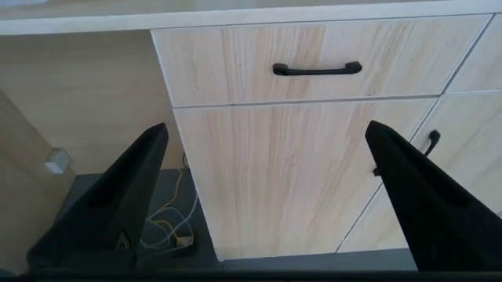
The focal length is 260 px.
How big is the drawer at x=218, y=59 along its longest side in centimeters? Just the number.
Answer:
46.3
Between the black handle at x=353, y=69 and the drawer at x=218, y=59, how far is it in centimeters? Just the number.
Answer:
20.1
